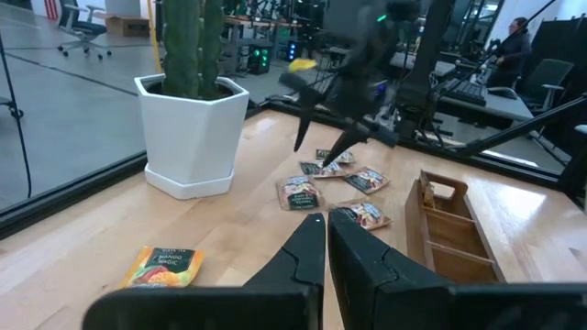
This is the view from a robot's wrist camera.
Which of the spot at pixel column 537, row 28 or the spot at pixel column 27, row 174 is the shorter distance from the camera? the spot at pixel column 27, row 174
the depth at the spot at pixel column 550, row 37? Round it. about 3.1 meters
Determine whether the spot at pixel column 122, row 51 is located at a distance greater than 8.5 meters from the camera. no
